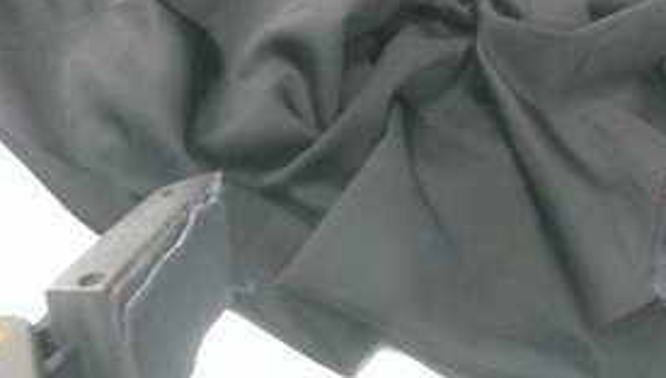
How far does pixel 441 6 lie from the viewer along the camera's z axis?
7.36 inches

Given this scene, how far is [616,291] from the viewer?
0.15 metres

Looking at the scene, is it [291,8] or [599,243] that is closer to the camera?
[599,243]

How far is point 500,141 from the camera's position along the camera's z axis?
0.17 meters

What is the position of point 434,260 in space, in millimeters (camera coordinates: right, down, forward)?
(27, 19, 139)

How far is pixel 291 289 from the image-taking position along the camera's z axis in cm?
13.5

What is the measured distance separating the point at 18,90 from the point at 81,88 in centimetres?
2.1

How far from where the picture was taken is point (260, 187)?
0.507ft

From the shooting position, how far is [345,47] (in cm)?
16.8

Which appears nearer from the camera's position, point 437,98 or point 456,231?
point 456,231

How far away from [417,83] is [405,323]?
7.6 cm

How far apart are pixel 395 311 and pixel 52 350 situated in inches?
3.19

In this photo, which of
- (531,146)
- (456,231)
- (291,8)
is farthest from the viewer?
(291,8)

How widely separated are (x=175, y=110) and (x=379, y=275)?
82 mm

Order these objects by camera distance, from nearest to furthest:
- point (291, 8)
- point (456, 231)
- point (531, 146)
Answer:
point (456, 231), point (531, 146), point (291, 8)

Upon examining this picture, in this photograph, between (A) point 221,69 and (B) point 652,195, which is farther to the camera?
(A) point 221,69

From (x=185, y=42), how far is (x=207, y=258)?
0.12 meters

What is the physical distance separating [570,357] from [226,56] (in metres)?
0.15

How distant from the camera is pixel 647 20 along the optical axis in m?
0.17

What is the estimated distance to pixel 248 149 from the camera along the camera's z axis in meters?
0.16

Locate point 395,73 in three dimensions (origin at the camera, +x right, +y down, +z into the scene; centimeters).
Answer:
(1.9, -3.5, 15.8)

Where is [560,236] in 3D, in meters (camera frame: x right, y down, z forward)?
(0.073, 0.015, 0.161)

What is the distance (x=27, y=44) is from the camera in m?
0.20
